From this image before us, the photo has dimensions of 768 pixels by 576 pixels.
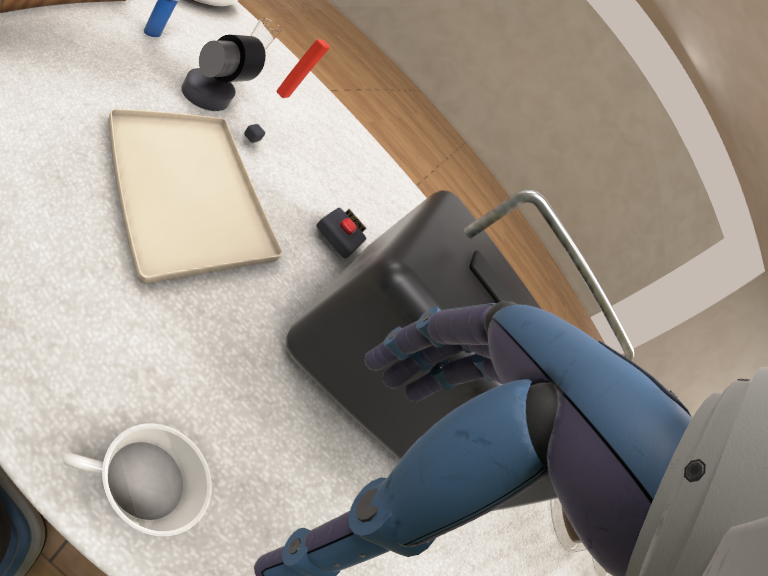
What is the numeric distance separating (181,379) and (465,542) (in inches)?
20.22

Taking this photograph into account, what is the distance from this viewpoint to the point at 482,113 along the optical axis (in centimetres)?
539.8

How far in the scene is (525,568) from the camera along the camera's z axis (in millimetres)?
554

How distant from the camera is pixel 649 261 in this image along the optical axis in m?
5.439

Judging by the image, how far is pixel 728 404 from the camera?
0.041 metres

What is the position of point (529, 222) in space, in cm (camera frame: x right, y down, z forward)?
(262.1, -118.0, 604.2)

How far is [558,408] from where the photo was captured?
0.240ft

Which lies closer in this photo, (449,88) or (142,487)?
(142,487)

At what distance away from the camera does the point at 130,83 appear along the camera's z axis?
450 millimetres

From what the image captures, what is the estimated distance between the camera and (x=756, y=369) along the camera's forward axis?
2400 mm

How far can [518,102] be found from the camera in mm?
5085

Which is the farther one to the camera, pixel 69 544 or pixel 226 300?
pixel 69 544

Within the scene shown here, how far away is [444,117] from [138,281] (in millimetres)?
6153

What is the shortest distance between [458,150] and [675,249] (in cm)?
450.9

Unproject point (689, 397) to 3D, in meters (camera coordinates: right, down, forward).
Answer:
(3.610, 1.294, 3.024)

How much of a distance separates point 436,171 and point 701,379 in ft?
13.398

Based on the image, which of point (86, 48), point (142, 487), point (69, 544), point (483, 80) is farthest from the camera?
point (483, 80)

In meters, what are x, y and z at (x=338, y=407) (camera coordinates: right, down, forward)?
(-0.063, 0.165, 0.475)

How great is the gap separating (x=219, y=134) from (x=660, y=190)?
6.772 metres

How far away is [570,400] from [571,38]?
253.84 inches

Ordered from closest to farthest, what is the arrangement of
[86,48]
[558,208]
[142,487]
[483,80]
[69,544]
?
[142,487] → [86,48] → [69,544] → [483,80] → [558,208]

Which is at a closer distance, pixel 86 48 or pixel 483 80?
pixel 86 48

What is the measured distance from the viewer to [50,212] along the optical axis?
0.951 feet
